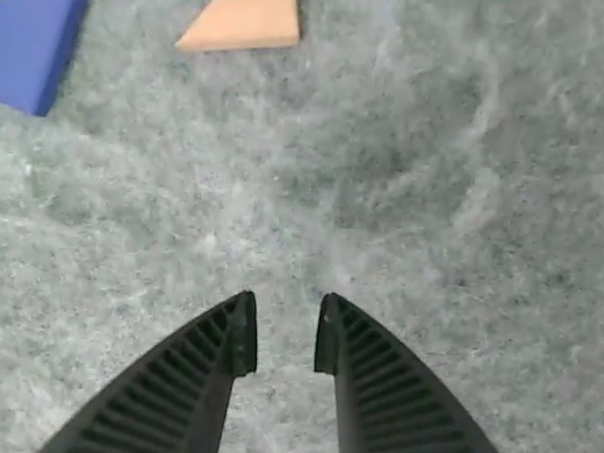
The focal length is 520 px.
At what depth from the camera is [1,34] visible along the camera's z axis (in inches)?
5.95

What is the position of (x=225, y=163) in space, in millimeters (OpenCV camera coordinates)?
(-23, -20, 161)

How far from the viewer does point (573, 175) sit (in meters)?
0.155

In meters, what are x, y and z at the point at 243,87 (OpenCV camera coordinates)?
(-0.018, -0.042, 0.158)

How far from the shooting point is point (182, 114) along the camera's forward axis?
0.525 feet

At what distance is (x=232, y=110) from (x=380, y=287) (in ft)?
0.231

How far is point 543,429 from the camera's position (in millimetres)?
163

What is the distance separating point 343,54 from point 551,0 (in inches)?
2.36

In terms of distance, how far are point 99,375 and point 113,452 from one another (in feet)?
0.326

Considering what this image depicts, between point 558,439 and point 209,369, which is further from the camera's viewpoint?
point 558,439

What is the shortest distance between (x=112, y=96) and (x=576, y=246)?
0.482 feet

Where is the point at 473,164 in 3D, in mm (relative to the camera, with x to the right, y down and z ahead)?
(51, -18, 156)

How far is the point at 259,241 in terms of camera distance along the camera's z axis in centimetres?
16.3

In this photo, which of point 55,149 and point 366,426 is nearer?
point 366,426

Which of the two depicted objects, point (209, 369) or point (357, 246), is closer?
point (209, 369)

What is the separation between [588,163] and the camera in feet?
0.505

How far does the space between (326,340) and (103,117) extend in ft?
0.324

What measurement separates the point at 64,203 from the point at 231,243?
0.178 feet

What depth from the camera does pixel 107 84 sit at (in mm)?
160

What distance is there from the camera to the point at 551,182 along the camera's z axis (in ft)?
0.509

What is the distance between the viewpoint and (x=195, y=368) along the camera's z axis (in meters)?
0.102
